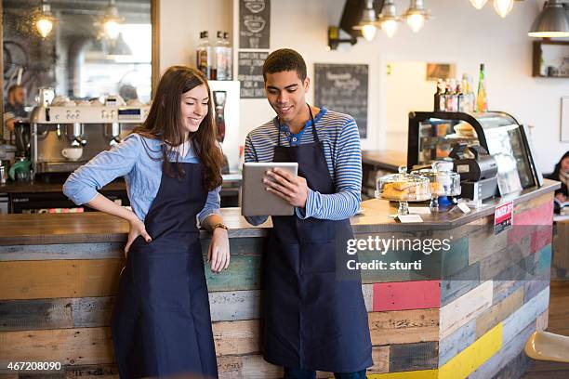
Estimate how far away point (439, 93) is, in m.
4.348
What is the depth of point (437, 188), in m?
3.680
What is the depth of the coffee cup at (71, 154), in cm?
596.9
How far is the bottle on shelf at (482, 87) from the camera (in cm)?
460.5
